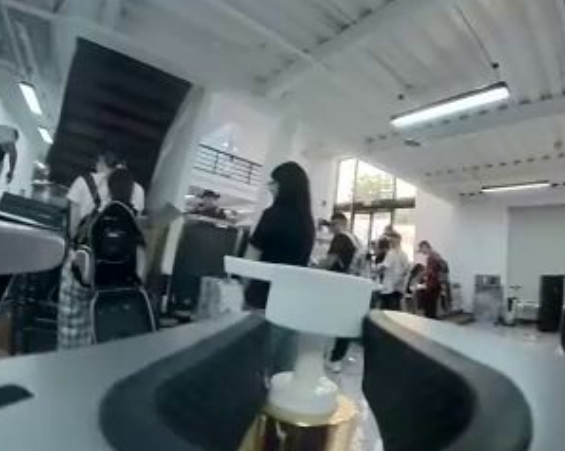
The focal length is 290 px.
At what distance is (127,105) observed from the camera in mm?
3114

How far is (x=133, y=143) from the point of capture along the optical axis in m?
3.649

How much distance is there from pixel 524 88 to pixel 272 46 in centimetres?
259.4

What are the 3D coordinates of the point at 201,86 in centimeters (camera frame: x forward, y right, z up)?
(273.3, -87.9, 142.6)

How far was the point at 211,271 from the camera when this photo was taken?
2.952 meters

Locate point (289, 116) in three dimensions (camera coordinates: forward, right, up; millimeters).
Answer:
(3165, 62, 1263)

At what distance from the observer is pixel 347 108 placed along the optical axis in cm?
324.3

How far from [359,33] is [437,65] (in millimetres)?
912

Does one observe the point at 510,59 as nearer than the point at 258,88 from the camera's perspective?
Yes

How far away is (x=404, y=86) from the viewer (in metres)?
2.545

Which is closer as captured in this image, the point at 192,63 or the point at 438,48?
the point at 438,48

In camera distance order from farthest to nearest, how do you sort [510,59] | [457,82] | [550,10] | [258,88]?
1. [258,88]
2. [457,82]
3. [510,59]
4. [550,10]

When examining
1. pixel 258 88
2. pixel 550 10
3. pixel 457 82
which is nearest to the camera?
pixel 550 10

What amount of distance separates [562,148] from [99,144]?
21.843ft

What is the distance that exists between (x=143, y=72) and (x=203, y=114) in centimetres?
93.9

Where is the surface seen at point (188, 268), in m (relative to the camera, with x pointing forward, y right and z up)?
(2.874, -0.936, -0.439)

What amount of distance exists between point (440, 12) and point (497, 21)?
46.8 cm

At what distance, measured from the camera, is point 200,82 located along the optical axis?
2.663 meters

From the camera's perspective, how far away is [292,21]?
6.423 feet

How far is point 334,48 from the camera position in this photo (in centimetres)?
200.6

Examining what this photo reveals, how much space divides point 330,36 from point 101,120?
2.979 meters

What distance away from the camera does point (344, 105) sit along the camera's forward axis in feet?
10.327

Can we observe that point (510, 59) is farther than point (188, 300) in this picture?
No
